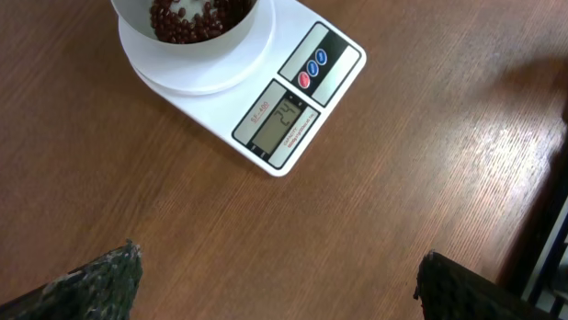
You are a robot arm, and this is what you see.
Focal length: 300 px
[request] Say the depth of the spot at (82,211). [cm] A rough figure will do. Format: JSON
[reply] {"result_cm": 28}
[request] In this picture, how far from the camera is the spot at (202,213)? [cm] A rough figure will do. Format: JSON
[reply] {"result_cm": 28}
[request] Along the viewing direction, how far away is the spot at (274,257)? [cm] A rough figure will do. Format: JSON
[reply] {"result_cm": 28}
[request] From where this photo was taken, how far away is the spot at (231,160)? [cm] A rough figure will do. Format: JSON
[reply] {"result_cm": 29}
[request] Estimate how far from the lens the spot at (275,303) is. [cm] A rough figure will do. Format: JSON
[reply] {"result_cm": 27}
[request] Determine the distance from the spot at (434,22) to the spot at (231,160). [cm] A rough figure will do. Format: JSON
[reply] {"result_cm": 26}
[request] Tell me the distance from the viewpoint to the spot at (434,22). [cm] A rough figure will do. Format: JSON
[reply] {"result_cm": 32}
